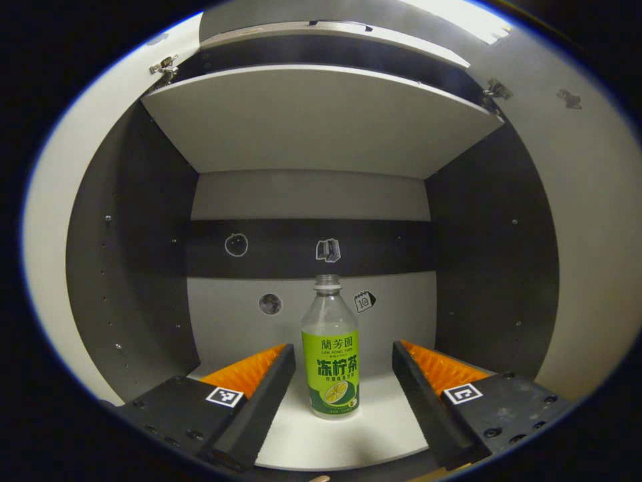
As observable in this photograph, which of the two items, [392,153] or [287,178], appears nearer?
[392,153]

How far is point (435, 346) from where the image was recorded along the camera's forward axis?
1.221 feet

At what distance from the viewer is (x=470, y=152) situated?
0.906 ft

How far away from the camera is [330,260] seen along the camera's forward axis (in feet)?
1.248

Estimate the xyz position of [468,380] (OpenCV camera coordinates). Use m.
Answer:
(0.075, 0.084, 0.068)

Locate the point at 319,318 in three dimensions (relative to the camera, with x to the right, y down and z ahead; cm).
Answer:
(-0.2, 8.8, 20.2)

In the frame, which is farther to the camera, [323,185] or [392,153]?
[323,185]

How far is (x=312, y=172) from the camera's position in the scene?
40.7 centimetres

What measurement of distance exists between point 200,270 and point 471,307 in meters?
0.489

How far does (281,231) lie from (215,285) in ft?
0.553

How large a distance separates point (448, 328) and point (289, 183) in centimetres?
45.5

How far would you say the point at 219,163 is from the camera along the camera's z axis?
1.158 feet

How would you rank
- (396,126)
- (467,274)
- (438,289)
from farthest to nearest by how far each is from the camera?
(438,289), (467,274), (396,126)

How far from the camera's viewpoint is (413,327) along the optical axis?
37.8cm

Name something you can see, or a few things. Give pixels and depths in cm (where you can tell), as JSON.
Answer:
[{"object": "bottle", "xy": [330, 355], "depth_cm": 18.7}, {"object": "open cabinet", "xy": [134, 268]}]

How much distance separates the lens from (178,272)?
31.3cm

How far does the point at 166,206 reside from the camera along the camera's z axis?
10.72 inches

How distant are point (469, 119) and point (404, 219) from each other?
260 mm
